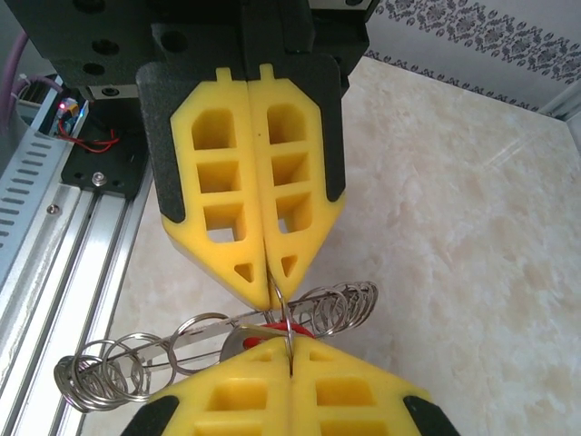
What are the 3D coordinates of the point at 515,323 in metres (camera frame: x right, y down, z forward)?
(0.276, 0.125, 0.435)

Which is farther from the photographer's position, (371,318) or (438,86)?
(438,86)

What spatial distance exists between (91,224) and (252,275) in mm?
298

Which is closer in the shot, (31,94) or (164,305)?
(164,305)

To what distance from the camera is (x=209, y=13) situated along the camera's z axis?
90 mm

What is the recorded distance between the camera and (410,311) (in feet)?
1.31

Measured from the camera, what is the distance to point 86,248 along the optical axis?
32.6 cm

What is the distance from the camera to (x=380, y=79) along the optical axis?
57.6 cm

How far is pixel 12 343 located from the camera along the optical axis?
277 millimetres

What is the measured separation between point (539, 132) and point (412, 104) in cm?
27.7

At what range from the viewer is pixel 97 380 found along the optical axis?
0.12m

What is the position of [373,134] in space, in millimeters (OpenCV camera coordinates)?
(119, -124, 510)

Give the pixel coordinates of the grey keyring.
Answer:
[213, 330]

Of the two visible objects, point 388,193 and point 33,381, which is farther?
point 388,193

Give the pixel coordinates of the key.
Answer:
(277, 327)

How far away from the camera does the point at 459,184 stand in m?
0.52

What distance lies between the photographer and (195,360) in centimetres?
30.7

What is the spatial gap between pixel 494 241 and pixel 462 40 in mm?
382

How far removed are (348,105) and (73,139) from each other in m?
0.35
